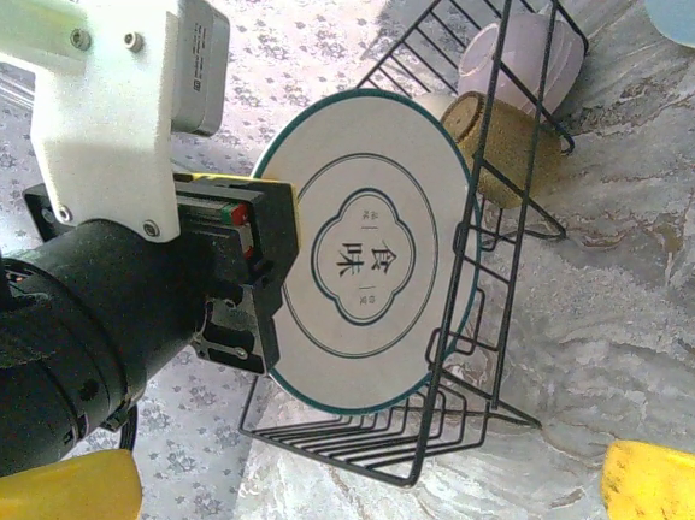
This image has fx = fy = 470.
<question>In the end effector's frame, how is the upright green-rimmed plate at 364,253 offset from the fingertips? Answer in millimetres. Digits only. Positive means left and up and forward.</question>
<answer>[1, -30, 197]</answer>
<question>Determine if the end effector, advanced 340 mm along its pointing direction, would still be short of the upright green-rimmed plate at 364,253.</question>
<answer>No.</answer>
